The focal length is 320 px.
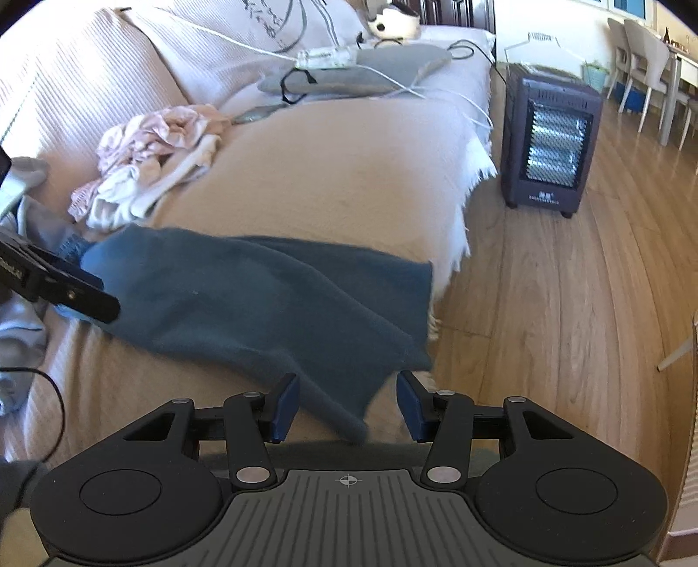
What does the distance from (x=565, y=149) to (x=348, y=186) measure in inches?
29.43

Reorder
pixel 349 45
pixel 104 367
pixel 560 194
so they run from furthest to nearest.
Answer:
pixel 349 45
pixel 560 194
pixel 104 367

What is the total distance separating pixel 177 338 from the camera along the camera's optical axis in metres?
0.24

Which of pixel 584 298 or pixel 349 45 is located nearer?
pixel 584 298

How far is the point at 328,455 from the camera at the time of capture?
189 millimetres

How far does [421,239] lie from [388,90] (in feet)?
1.33

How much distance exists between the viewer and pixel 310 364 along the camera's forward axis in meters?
0.22

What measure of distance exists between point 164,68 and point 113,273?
65.9cm

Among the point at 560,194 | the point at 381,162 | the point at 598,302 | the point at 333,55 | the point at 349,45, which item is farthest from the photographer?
the point at 349,45

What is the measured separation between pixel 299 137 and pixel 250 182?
0.377 ft

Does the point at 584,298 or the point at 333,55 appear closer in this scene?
the point at 333,55

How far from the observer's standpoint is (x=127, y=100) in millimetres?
487

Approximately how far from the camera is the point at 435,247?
0.32 metres

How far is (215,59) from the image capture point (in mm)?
658

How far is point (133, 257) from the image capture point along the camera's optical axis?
30.5 cm

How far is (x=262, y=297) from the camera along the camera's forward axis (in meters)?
0.25

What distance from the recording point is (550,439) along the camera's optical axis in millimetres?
70

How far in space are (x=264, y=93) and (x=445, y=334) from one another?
734 mm

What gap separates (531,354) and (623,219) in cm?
73.9

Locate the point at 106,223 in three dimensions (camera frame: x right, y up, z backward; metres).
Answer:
(-0.408, 0.132, -0.417)

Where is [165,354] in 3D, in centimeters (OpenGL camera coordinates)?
(-16.2, -4.6, -24.8)

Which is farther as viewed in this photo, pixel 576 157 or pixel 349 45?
pixel 349 45

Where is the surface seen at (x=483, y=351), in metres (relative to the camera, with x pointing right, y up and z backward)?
(0.273, -0.102, -0.633)
